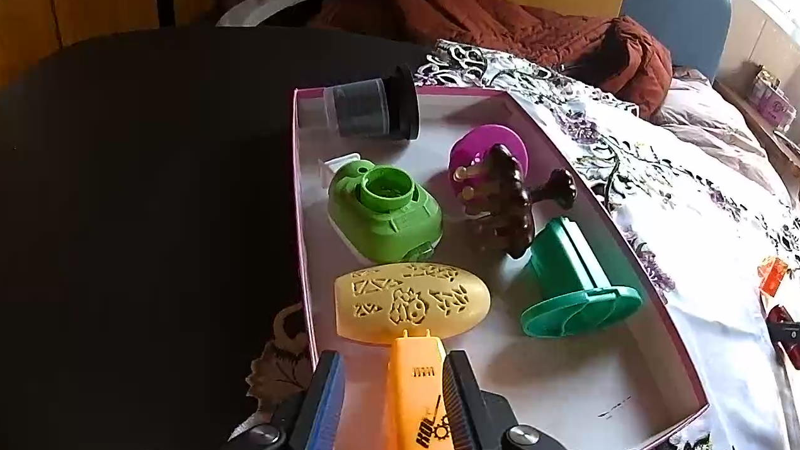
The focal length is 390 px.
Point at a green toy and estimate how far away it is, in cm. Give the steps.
Position in the image: (385, 211)
Opposite edges: (351, 246), (413, 180)
Span in the image = sqrt((413 - 351)**2 + (246 - 180)**2) = 91 px
Real span ~ 4.7 cm
Distance = focal length * real span / span in the image = 390 * 4.7 / 91 = 20.1 cm
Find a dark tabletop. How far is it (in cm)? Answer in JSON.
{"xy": [106, 209], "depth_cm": 21.8}
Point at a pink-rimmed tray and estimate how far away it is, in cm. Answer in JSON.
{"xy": [662, 322], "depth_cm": 17.8}
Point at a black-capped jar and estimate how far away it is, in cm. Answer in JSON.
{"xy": [370, 108], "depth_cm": 25.4}
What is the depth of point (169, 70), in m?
0.352
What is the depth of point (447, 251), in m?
0.221
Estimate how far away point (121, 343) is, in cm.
16.3
